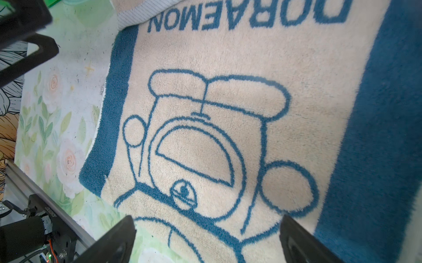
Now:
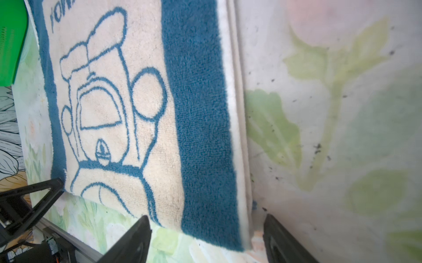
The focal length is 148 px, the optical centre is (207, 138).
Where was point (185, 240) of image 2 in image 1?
out of view
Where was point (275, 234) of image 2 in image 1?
on the gripper
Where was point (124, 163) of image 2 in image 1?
[217, 224]
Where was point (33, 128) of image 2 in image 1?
[57, 85]
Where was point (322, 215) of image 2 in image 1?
out of view
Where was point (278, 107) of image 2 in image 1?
out of view
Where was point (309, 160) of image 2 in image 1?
out of view
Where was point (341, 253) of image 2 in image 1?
out of view
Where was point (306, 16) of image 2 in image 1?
out of view
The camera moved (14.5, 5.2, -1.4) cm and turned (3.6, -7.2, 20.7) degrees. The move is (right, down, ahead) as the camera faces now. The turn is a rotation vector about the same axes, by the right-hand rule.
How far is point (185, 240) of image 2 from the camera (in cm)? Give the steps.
Same point in image 1: out of view, so can't triangulate
Depth by eye ≈ 13.5 cm
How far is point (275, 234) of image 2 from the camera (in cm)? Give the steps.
Same point in image 1: it moves with the camera, so can't triangulate
Depth by eye ≈ 7.7 cm
